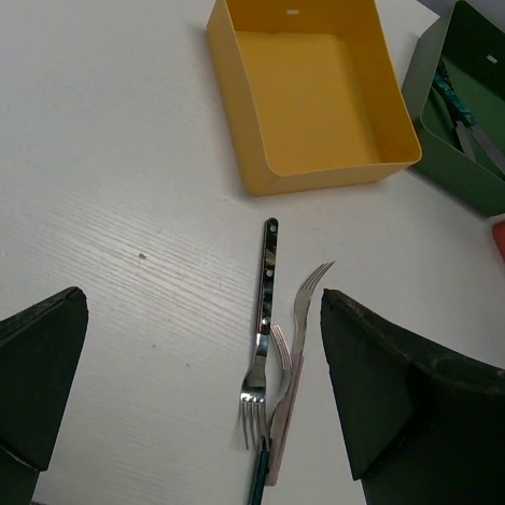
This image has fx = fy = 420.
1. What's the along-axis gap between the gripper tips and the yellow tray at (319,117), in mm? Number only.
334
2. Along the line the hand is pointing, how far ahead of the fingertips does the silver utensil at (252,396) lie, in mm? Number only.
57
3. For alignment with the silver utensil at (252,396), what lateral step should the arm take, in mm? Number only. Use signs: + is left.
-37
4. Where's the yellow tray at (319,117) relative to the claw, left or right?
right
